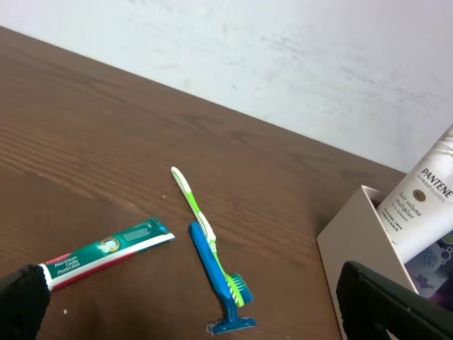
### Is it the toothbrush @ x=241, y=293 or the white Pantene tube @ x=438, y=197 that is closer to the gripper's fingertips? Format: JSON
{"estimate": "toothbrush"}

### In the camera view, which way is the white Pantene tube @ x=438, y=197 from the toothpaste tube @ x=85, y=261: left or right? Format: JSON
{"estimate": "right"}

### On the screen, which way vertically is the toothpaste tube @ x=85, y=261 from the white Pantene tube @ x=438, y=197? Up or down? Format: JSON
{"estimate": "down"}

